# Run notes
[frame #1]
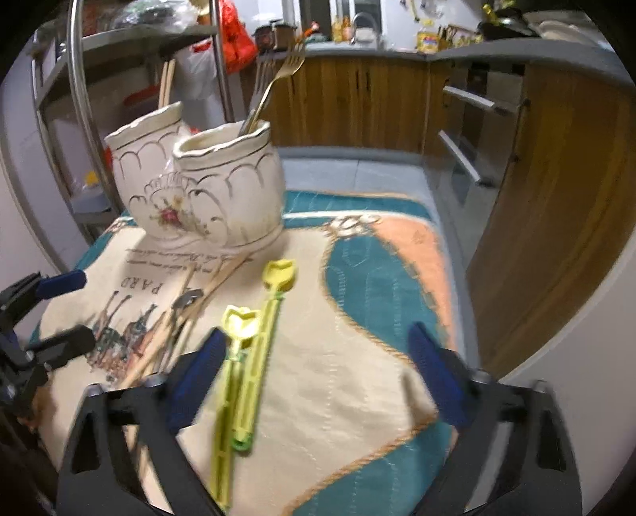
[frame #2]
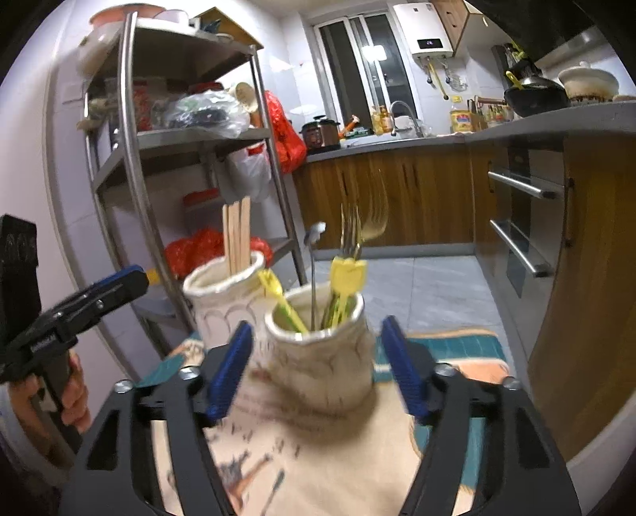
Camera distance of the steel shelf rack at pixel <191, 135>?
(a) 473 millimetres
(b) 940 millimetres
a
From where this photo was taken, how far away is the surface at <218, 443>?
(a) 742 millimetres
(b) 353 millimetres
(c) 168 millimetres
c
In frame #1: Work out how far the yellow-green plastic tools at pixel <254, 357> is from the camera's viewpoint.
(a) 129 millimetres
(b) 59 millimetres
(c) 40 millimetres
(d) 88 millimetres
a
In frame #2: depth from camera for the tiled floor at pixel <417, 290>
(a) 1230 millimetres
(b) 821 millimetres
a
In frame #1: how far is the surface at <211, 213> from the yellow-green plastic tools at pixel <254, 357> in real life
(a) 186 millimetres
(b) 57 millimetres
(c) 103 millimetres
c
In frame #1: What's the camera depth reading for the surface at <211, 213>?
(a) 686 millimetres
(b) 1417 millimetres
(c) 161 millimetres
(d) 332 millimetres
c
